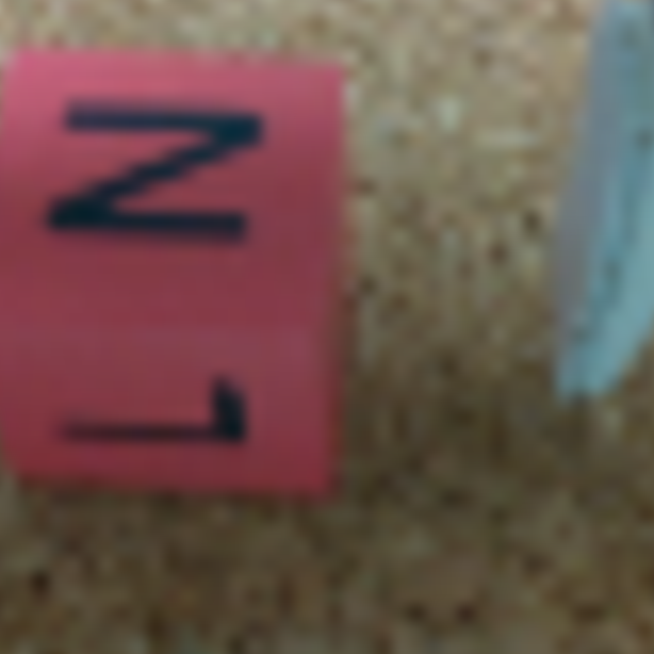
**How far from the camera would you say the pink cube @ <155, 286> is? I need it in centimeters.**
approx. 15.3 centimeters

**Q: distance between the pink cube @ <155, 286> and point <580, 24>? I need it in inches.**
approx. 3.4 inches

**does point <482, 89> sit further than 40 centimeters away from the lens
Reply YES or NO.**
NO

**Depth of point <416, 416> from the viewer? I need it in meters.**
approx. 0.186 meters

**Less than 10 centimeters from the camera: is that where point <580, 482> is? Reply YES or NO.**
NO

